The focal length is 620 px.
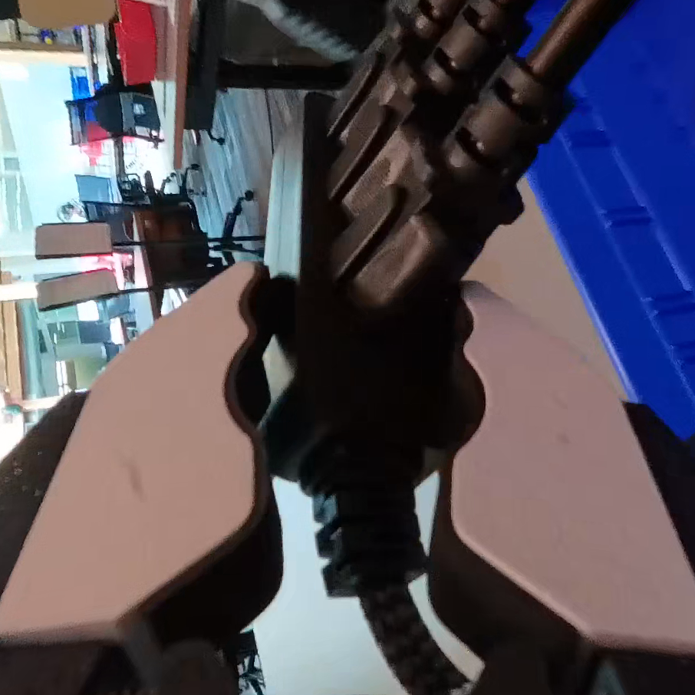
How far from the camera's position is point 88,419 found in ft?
0.29

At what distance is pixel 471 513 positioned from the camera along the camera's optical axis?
0.07m

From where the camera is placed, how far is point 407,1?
6.253 ft

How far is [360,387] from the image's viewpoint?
0.385 feet

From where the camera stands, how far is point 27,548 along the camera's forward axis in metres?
0.07

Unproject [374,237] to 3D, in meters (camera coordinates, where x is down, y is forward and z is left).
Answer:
(-0.021, 0.115, -0.005)

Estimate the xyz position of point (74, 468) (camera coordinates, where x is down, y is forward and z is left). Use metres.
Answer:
(0.015, 0.080, 0.035)

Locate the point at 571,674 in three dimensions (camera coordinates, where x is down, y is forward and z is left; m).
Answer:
(0.034, 0.065, -0.023)

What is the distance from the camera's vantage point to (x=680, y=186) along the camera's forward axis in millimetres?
297

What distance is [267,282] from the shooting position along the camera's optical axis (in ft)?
0.41

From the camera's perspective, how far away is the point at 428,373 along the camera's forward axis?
0.401ft

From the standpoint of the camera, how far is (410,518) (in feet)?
0.41
